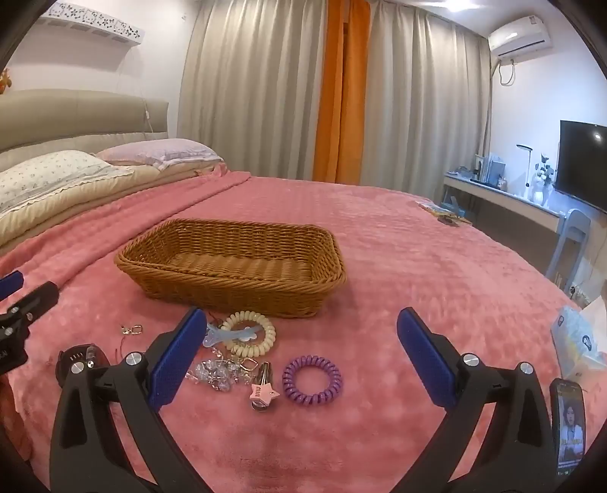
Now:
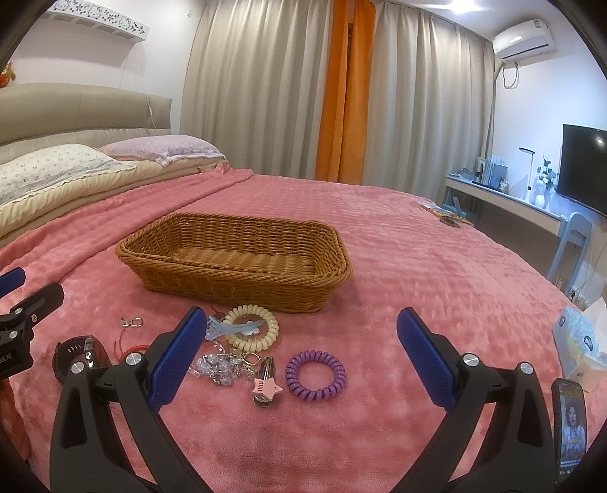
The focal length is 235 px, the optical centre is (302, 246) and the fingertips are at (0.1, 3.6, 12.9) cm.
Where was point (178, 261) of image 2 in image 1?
[176, 270]
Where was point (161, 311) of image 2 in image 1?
[160, 318]
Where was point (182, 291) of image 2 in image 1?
[180, 297]
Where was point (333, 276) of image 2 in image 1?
[328, 282]
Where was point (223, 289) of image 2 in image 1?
[220, 296]
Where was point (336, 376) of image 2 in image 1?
[332, 381]
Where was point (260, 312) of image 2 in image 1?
[257, 318]
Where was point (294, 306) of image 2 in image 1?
[290, 311]
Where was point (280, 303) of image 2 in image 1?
[277, 309]
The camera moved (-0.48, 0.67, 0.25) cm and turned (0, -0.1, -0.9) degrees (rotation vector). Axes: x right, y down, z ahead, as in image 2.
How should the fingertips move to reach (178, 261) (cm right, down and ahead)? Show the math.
Same point in image 1: (176, 270)
Lens distortion: too large to triangulate
Depth ≈ 21.8 cm
Right of the camera ≈ -12.8 cm
Down from the camera ≈ 1.6 cm
From the fingertips = (right, down, depth) - fingertips = (-12.8, 1.6, 21.8) - (0.1, 3.6, 12.9) = (-12.9, -2.0, 8.9) cm
Would the fingertips close on that exact spot? no
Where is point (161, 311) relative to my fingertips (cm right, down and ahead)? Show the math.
Same point in image 1: (160, 318)
Lens distortion: too large to triangulate
Depth ≈ 22.5 cm
Right of the camera ≈ -16.1 cm
Down from the camera ≈ 7.4 cm
From the fingertips = (right, down, depth) - fingertips = (-16.1, 7.4, 22.5) - (0.1, 3.6, 12.9) = (-16.2, 3.8, 9.6) cm
Would the fingertips close on that exact spot? no
